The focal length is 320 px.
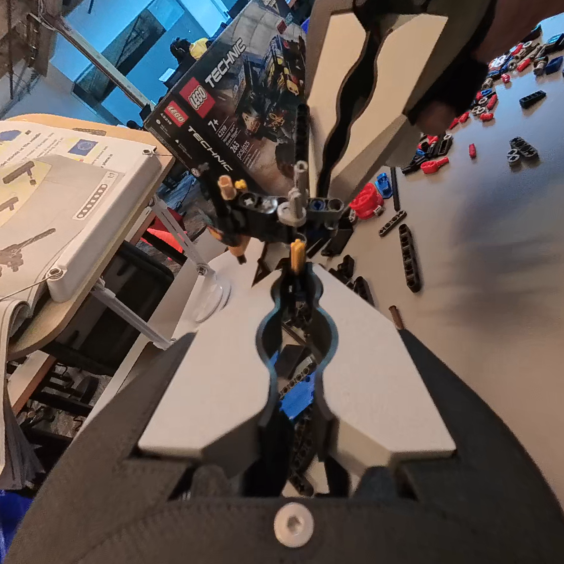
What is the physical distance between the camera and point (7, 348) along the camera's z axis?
10.12 inches

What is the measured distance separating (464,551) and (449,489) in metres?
0.012

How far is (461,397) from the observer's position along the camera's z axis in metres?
0.071

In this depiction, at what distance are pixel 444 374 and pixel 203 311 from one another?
0.402m

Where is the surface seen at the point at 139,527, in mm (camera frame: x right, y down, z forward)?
(-22, 37, 48)

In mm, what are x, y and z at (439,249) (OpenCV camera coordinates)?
(123, -25, 245)

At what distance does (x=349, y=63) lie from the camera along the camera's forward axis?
0.554ft

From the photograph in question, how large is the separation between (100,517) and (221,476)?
0.066 feet

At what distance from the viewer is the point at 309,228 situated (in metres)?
0.147

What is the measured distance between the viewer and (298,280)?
0.435 ft

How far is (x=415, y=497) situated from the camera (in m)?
0.053

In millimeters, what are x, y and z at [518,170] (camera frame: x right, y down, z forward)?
(177, -82, 237)

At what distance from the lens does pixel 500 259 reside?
0.206m

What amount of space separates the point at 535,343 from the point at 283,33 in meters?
0.469

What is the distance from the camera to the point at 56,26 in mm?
5436

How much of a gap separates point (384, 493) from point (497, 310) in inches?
6.99

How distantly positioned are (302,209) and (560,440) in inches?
6.08

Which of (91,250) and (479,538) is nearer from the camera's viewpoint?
(479,538)

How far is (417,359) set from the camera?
82 millimetres
